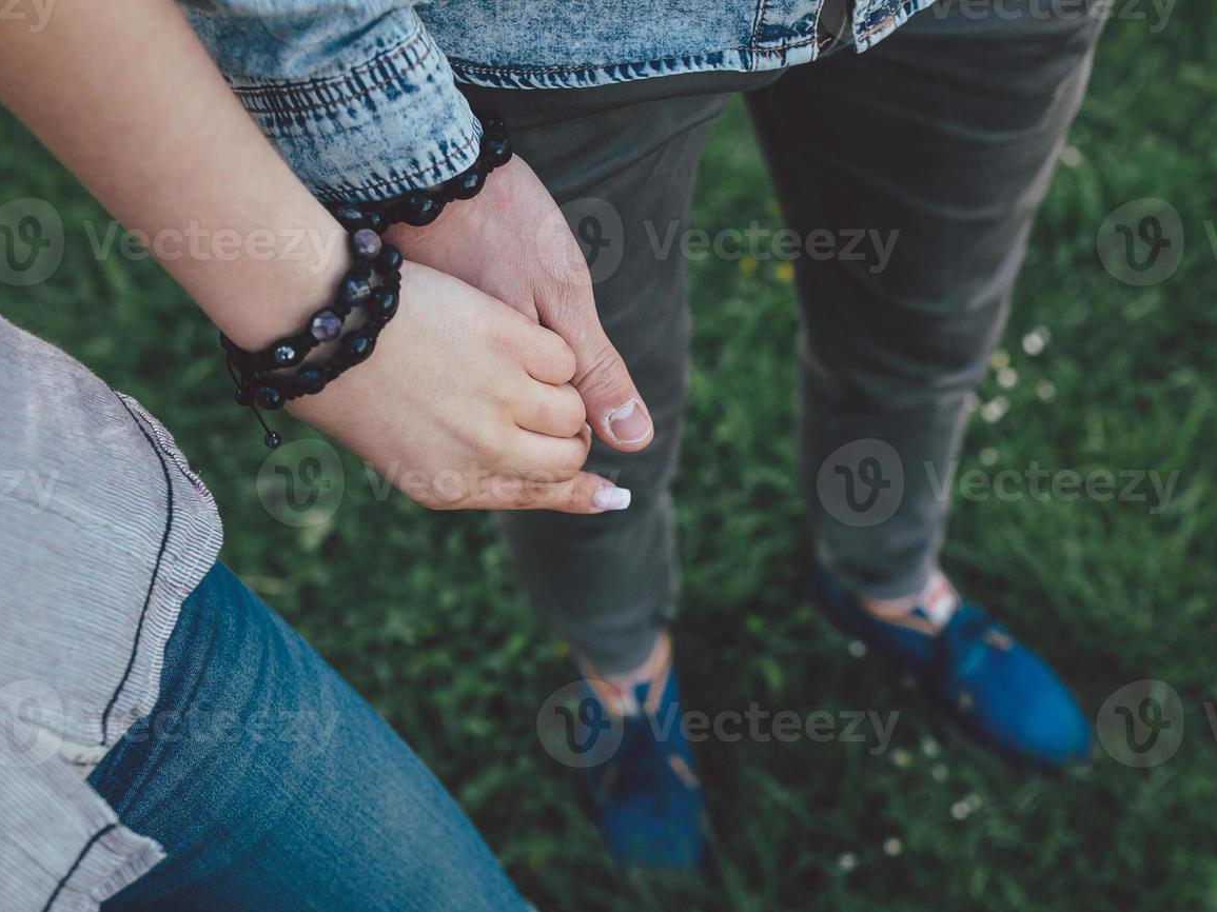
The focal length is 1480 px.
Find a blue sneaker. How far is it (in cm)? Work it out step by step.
Location: (973, 676)
Opposite edges: (815, 574), (1091, 748)
Apparent size = sqrt((1091 - 815)^2 + (748 - 574)^2) = 326 px
Actual size ≈ 24.0 cm
Depth = focal length * actual size / apparent size = 1480 * 24.0 / 326 = 109.0 cm
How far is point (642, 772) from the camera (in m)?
1.048
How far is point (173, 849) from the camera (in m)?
0.545
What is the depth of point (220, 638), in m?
0.554
